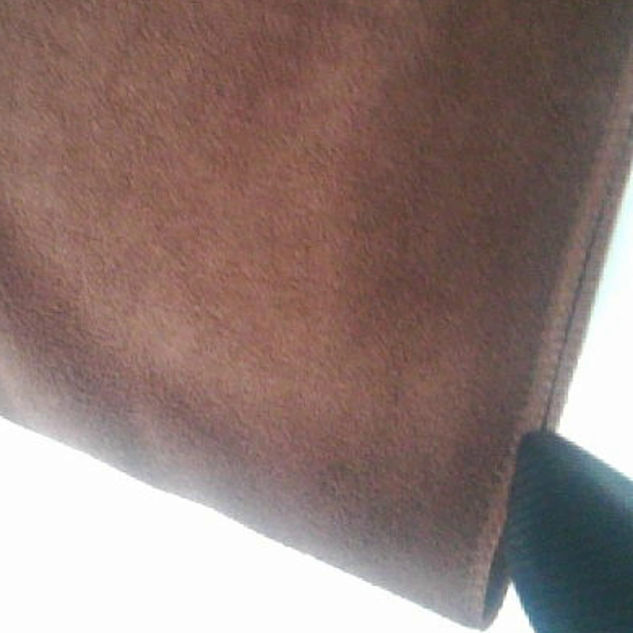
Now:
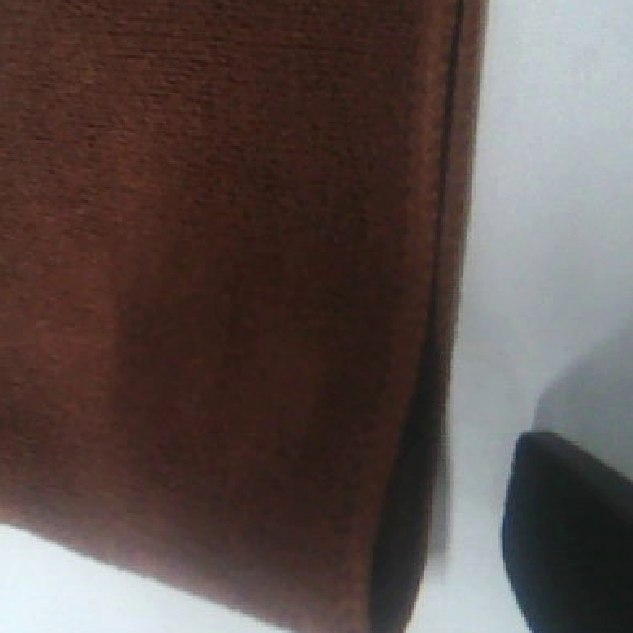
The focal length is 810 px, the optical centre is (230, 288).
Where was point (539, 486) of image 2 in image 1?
on the gripper
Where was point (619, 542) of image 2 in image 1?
on the gripper
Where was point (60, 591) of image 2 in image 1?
[221, 558]
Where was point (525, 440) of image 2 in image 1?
on the gripper
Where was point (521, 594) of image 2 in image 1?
on the gripper
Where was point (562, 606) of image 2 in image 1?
on the gripper
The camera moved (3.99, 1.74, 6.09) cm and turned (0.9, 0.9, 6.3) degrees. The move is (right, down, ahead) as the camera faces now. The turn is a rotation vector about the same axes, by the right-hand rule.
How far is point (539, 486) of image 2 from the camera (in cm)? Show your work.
Match in image 1: it moves with the camera, so can't triangulate
Depth by eye ≈ 10.8 cm
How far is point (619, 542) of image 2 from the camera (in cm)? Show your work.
Match in image 1: it moves with the camera, so can't triangulate
Depth by eye ≈ 9.1 cm
